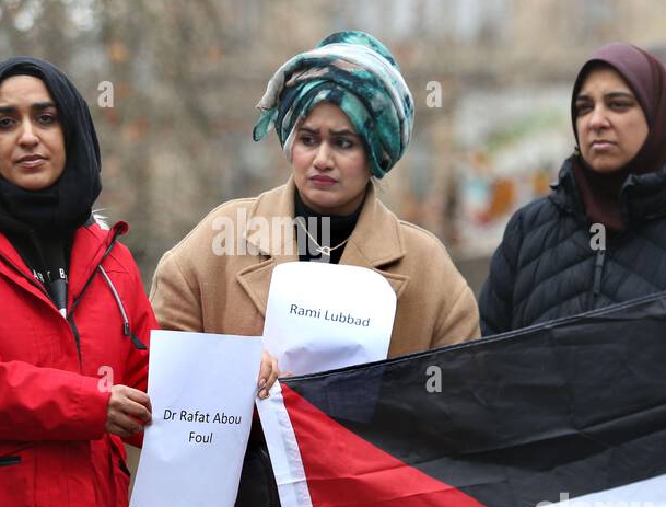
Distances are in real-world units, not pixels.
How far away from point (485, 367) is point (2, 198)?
48.8 inches

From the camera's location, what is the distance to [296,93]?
4730mm

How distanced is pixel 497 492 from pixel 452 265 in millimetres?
596

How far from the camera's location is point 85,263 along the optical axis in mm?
4488

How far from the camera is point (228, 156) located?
1954 centimetres

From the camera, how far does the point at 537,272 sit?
203 inches

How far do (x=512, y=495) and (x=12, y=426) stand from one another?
1272 millimetres

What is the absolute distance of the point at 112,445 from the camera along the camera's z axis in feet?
14.8

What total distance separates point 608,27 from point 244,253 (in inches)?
1053

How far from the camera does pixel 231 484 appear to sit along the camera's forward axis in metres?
4.47

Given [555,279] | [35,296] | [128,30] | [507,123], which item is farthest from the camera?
[507,123]

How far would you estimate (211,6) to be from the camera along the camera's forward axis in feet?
55.9

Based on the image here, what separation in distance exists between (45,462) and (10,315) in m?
0.33

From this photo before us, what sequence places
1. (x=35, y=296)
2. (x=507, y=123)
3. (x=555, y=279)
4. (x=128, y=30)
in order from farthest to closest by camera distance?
(x=507, y=123) → (x=128, y=30) → (x=555, y=279) → (x=35, y=296)

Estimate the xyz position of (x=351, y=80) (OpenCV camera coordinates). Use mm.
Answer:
(44, -414, 4680)

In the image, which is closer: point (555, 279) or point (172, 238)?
point (555, 279)

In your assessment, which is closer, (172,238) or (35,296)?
(35,296)

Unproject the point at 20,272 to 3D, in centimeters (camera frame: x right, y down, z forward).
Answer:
(-70, 4, 433)

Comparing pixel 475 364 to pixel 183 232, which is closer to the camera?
pixel 475 364

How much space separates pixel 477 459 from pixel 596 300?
22.7 inches

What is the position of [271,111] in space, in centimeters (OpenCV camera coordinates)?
(-15, -36, 488)

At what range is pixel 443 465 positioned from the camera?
472 centimetres

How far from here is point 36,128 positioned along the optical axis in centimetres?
444
